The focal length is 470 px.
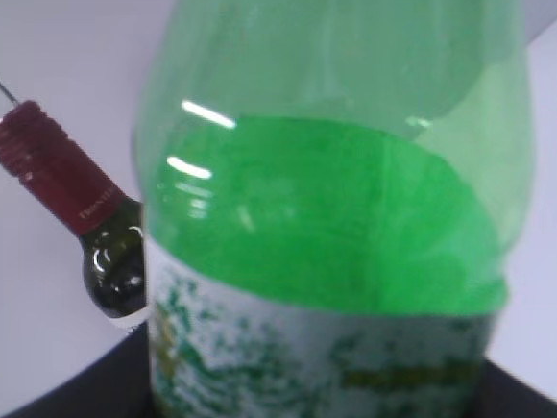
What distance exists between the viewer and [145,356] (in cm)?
8.4

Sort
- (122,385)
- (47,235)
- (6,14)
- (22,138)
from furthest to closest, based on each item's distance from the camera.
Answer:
(47,235) → (6,14) → (22,138) → (122,385)

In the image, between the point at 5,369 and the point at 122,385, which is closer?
the point at 122,385

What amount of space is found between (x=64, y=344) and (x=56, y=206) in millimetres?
253

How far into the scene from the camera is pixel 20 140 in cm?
18.3

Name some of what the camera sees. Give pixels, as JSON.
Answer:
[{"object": "bottle", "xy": [327, 213]}]

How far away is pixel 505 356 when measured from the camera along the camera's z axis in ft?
0.810

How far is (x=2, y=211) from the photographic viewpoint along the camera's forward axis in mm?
354

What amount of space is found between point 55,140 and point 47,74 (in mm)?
176

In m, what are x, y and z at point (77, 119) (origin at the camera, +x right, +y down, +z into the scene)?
(-0.149, -0.066, 0.351)

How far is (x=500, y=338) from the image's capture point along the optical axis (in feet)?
0.839

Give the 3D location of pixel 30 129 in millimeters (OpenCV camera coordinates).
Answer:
(-97, -31, 185)

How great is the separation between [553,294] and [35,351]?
0.380 metres

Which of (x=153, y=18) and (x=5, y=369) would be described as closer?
(x=153, y=18)

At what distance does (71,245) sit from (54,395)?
0.334 metres

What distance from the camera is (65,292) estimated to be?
390mm

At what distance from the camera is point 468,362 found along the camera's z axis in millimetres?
82

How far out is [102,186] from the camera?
20.6 centimetres
